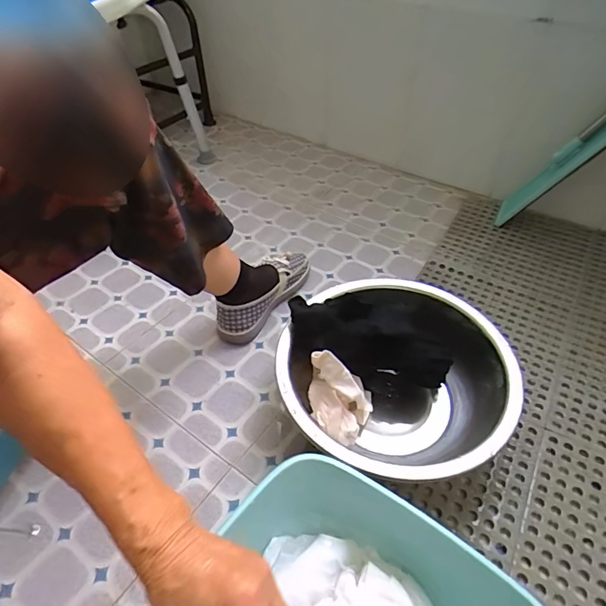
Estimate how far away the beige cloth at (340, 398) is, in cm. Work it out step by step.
Opposite edges: (336, 357), (336, 442)
Physical size ≈ 11.7 cm
Size in the image = 442 - 357 = 85 px
Focal length ≈ 420 px
Depth = focal length * physical size / size in the image = 420 * 11.7 / 85 = 57.8 cm
